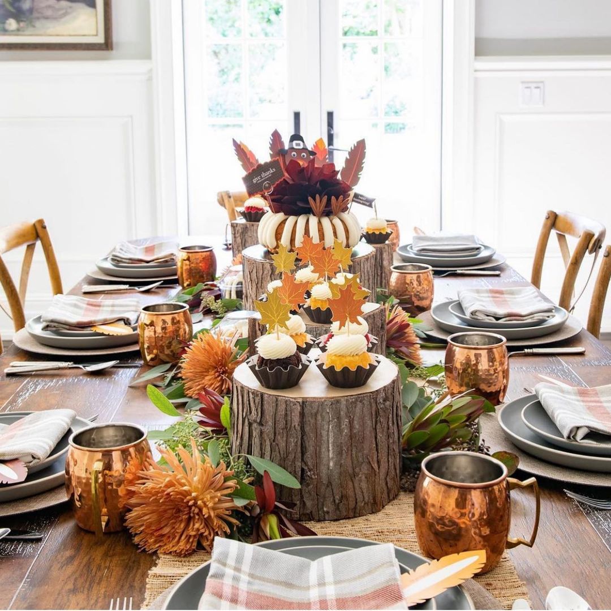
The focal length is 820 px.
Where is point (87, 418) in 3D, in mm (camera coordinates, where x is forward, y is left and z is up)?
(1146, 306, -158)

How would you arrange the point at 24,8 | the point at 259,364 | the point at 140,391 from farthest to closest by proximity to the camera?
the point at 24,8 > the point at 140,391 > the point at 259,364

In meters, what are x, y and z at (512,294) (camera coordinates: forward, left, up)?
(1.72, -0.44, 0.02)

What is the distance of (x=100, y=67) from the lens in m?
3.87

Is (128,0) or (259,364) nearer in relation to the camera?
(259,364)

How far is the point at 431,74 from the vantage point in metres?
4.07

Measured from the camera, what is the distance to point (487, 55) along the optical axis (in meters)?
3.88

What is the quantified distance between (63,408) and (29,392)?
0.16m

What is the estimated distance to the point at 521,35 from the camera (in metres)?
3.85

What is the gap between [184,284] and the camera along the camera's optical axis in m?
1.97

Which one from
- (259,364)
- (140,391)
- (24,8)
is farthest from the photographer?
(24,8)

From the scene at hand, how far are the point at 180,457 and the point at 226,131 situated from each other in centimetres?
344

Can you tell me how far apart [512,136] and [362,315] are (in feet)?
10.0

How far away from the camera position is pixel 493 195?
399cm

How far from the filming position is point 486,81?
152 inches

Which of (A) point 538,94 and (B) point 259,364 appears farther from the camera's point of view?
(A) point 538,94

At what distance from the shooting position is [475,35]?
152 inches

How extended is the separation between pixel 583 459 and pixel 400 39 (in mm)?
3465

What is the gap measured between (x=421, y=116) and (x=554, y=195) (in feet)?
2.51

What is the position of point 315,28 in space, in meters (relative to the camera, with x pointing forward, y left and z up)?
(3.98, -0.05, 1.35)

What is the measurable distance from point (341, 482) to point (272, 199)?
0.70 meters

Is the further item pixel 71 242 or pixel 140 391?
pixel 71 242

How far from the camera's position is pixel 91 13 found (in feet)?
12.5
